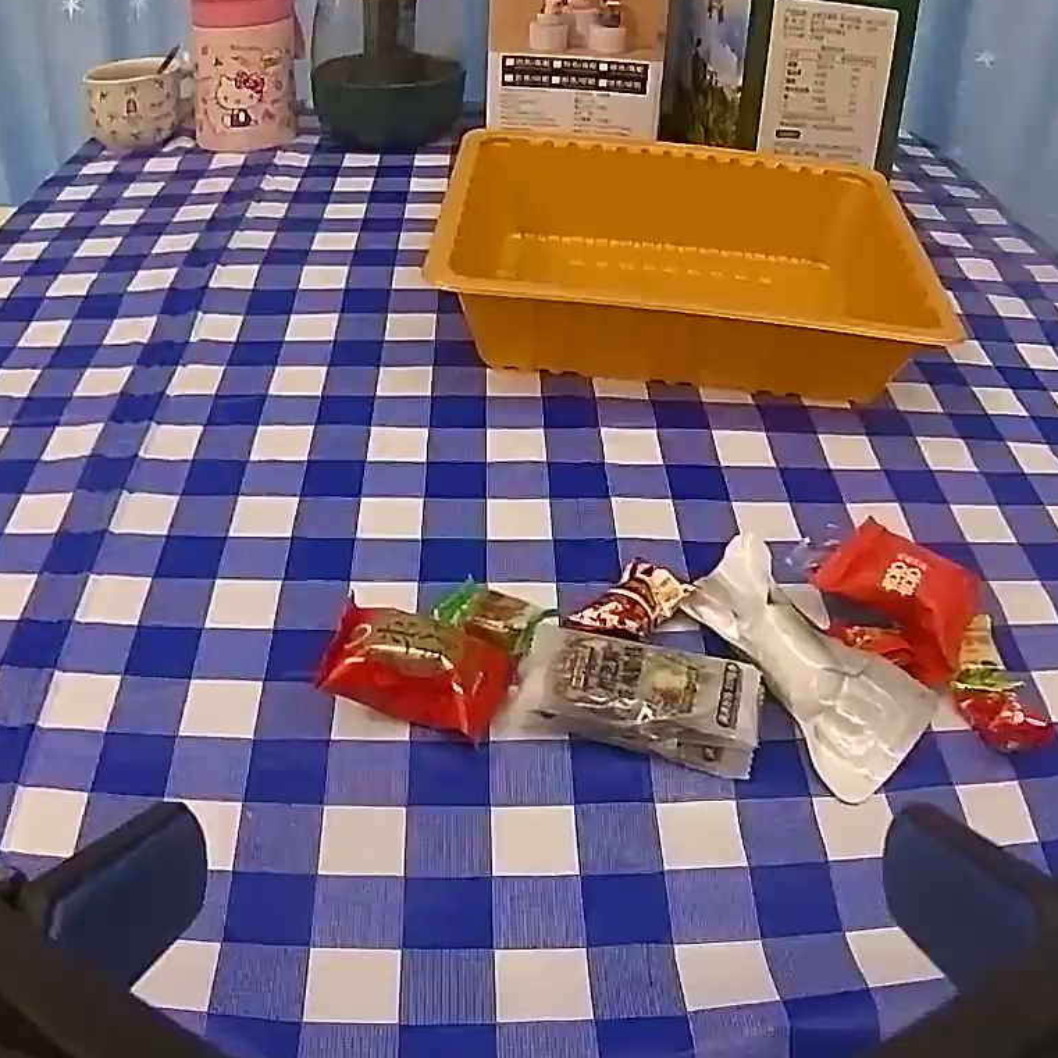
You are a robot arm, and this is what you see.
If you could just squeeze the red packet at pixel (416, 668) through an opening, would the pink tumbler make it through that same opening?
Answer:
no
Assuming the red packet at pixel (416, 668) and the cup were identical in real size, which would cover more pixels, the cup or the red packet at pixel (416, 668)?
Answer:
the red packet
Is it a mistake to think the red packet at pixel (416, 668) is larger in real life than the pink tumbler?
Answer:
yes
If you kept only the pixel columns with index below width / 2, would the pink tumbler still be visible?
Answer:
yes
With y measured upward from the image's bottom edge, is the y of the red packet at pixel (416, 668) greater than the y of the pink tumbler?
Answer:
no
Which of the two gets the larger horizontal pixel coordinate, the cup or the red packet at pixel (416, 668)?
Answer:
the red packet
